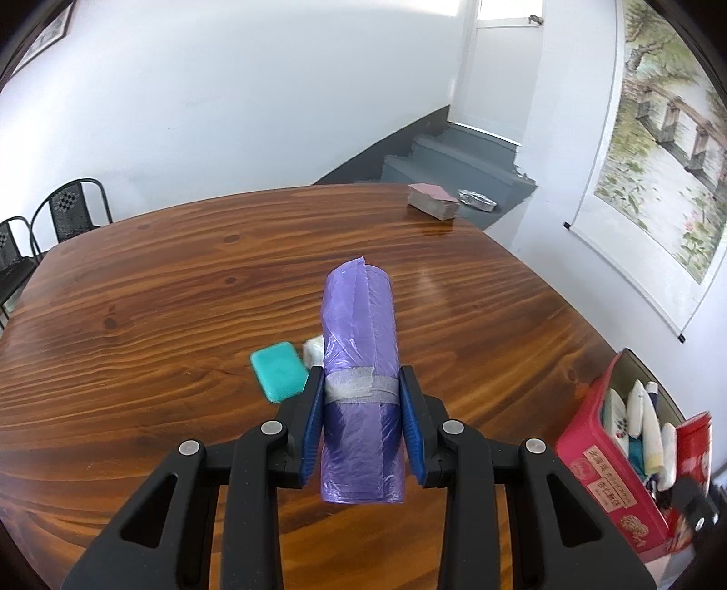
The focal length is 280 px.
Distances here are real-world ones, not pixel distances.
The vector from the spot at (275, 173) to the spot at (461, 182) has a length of 112 cm.
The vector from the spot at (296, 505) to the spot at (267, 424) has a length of 13 cm.
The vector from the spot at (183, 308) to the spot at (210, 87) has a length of 155 cm.
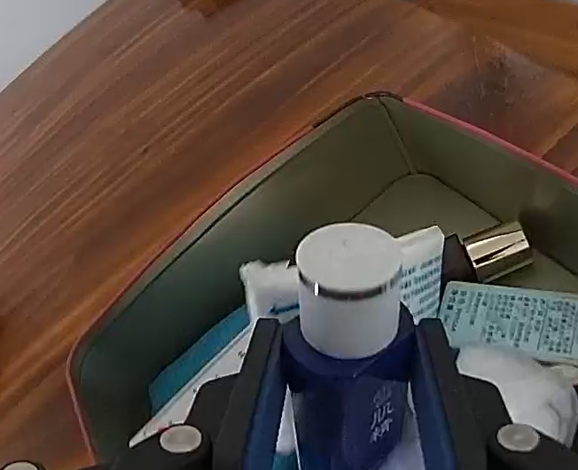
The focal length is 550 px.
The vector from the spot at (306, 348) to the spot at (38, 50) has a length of 196 cm.
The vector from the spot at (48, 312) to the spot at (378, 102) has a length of 26 cm.
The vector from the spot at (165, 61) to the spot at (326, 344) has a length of 43 cm.
